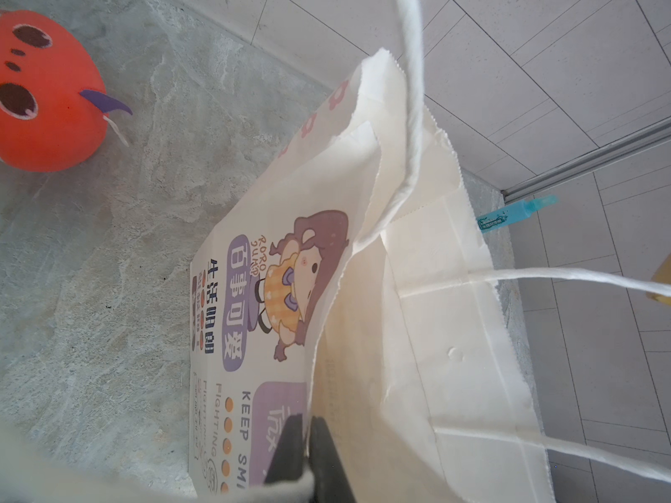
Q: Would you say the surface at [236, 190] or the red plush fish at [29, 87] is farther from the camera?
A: the surface at [236, 190]
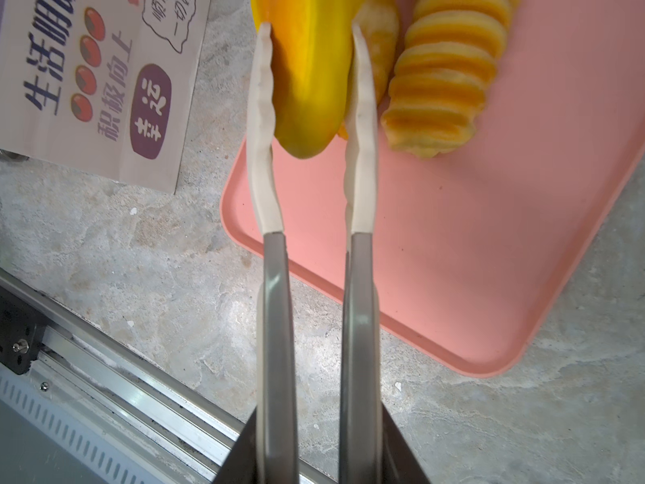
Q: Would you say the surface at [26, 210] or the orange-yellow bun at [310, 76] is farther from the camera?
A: the surface at [26, 210]
